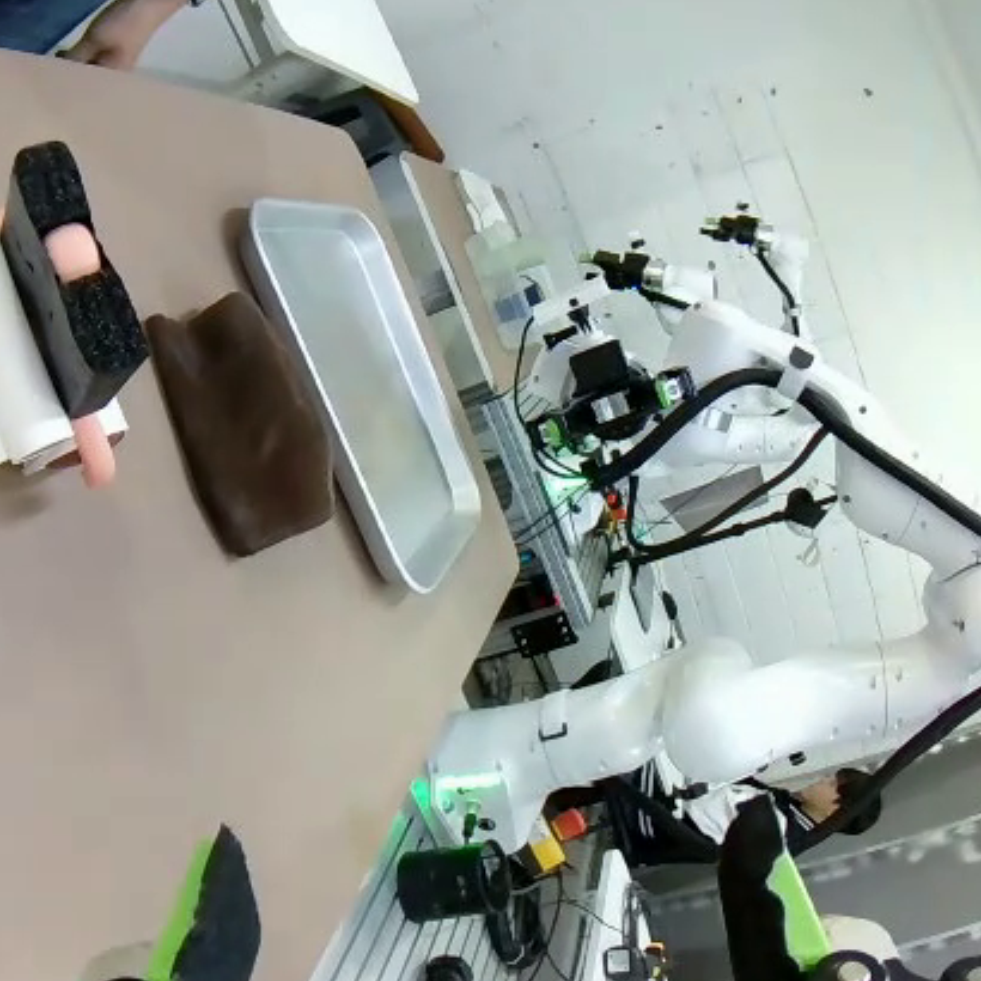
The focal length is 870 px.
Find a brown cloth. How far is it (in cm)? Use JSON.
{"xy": [254, 441], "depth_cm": 55.6}
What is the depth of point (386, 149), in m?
3.17
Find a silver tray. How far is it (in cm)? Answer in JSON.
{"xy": [317, 259], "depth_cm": 78.5}
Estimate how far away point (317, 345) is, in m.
0.74
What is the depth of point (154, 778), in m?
0.42
